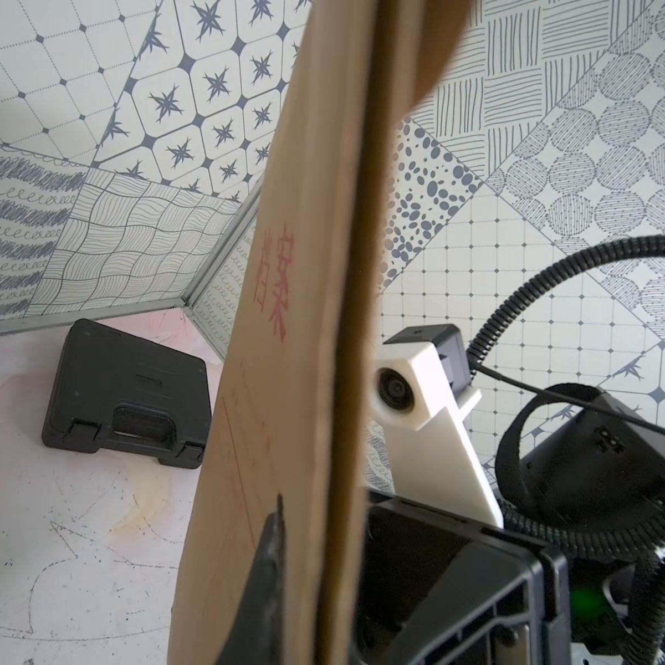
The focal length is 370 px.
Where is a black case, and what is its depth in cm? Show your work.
Location: (131, 395)
Opposite edges: (121, 450), (148, 340)
Apparent size = √((148 - 121)² + (450 - 340)²) = 113 px
True size ≈ 17.9 cm
Depth = focal length · true size / apparent size = 370 · 17.9 / 113 = 58.6 cm
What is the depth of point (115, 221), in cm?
60.6
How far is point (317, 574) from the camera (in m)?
0.067
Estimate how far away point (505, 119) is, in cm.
62.6
